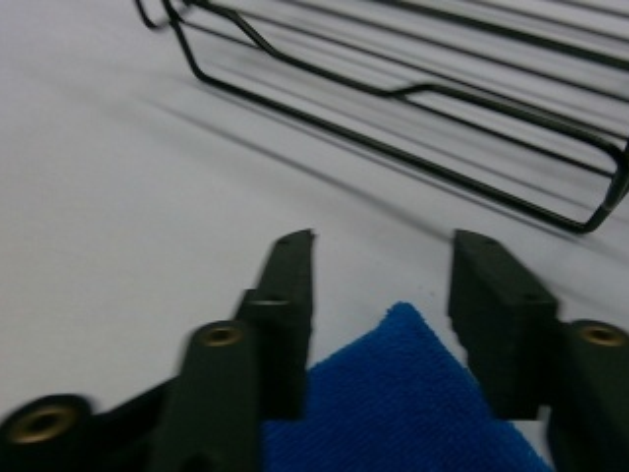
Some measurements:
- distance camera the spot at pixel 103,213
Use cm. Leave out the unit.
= 18.5
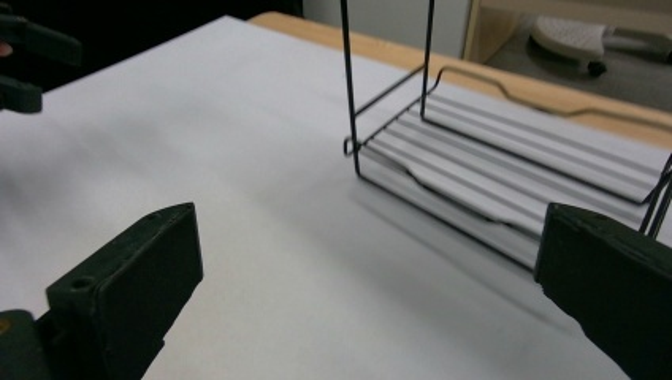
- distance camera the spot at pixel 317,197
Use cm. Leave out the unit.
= 30.2
